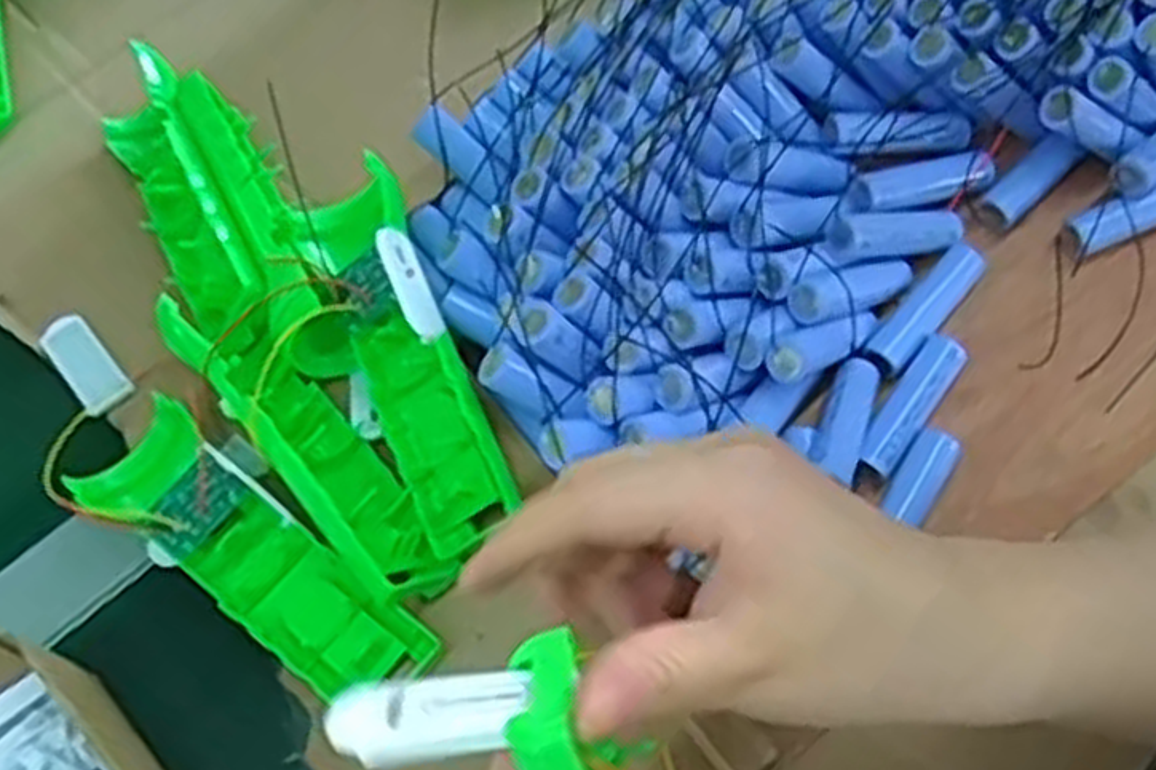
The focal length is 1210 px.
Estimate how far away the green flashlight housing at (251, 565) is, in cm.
47.2
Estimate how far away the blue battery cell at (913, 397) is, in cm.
49.5
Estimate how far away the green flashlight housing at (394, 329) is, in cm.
48.1
